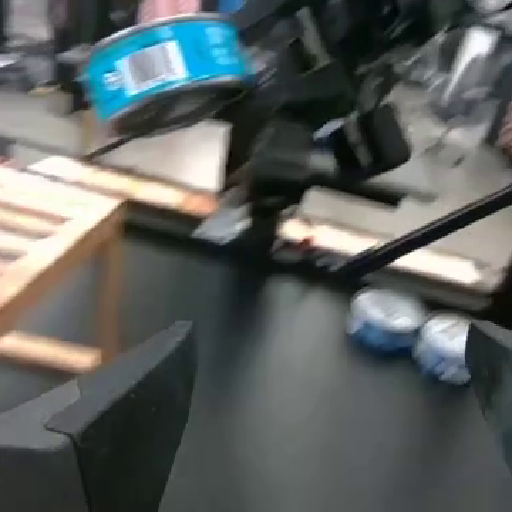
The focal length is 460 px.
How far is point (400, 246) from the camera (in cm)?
62.3
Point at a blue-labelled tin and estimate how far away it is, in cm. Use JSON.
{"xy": [167, 70], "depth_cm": 23.1}
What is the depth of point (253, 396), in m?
0.432
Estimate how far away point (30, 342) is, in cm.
42.4
